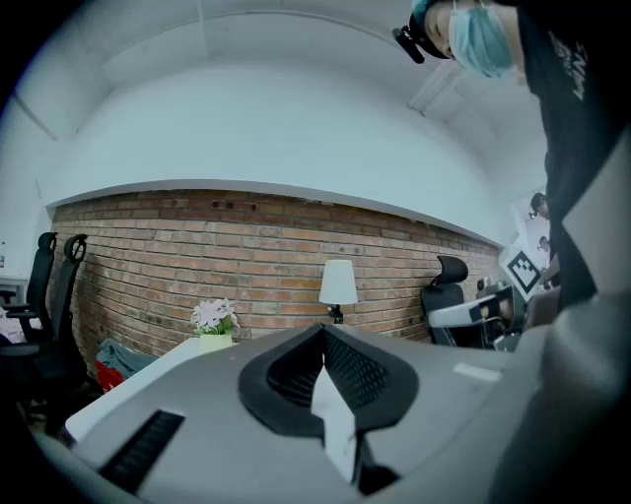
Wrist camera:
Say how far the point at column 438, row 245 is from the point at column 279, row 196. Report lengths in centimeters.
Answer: About 115.5 cm.
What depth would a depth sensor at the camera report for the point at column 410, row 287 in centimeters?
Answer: About 82.6 cm.
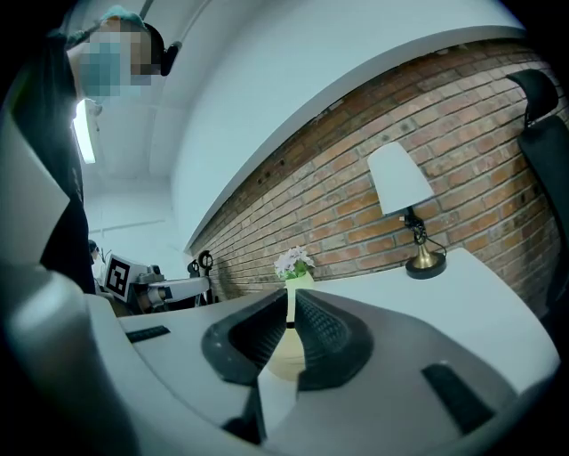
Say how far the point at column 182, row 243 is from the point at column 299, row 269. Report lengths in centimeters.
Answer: About 243.6 cm.
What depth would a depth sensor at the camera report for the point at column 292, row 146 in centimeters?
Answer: About 62.2 cm.
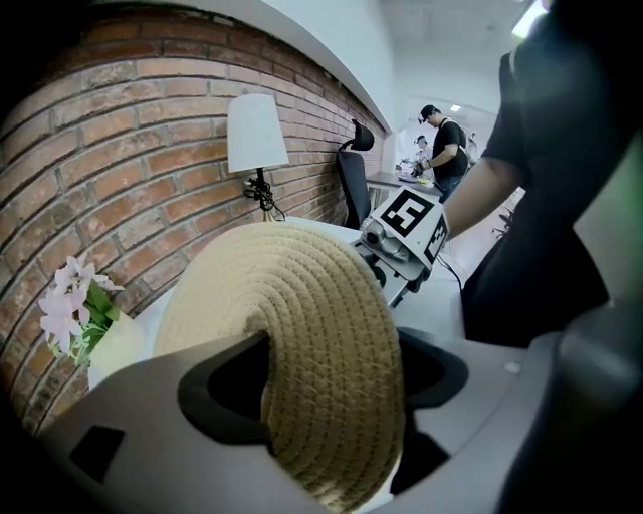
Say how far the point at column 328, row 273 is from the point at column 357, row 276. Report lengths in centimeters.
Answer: About 1.5 cm.
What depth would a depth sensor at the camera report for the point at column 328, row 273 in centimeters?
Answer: About 8.1 cm.
